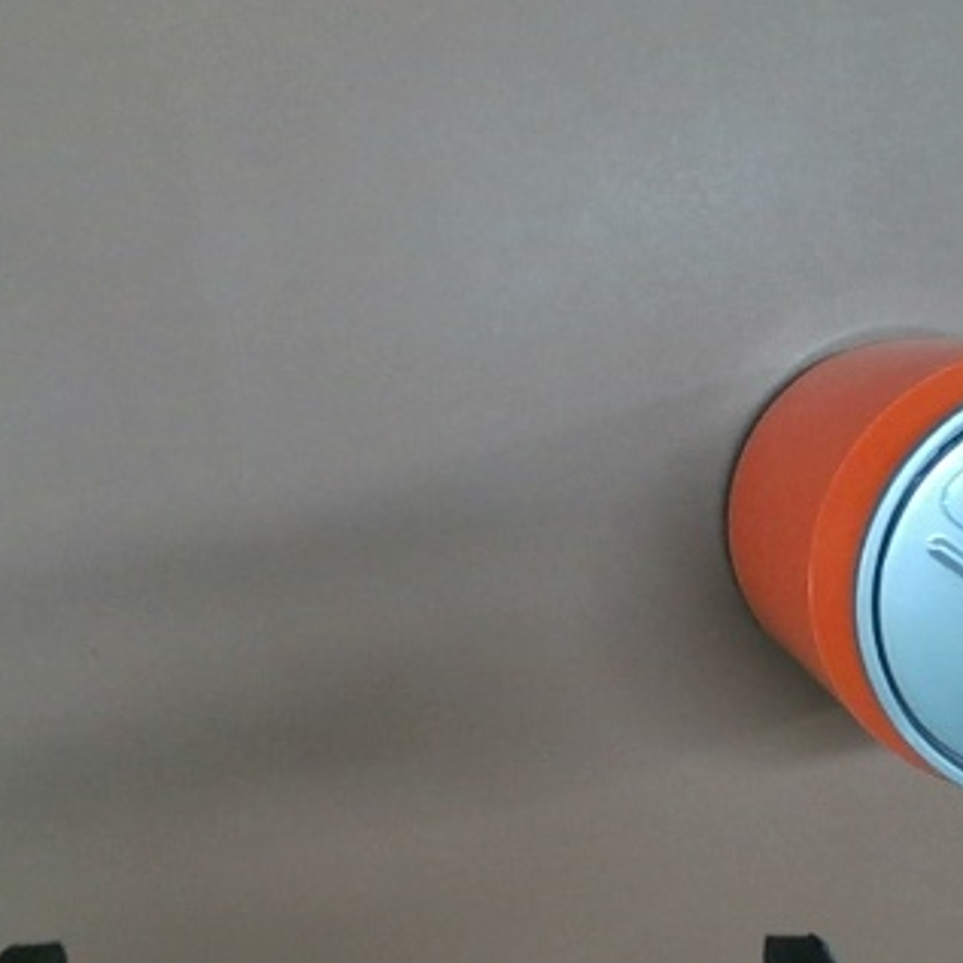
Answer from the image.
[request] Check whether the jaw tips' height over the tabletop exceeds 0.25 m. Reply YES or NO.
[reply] YES
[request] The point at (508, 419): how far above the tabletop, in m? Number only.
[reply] 0.000
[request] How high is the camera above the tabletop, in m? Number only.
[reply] 0.619
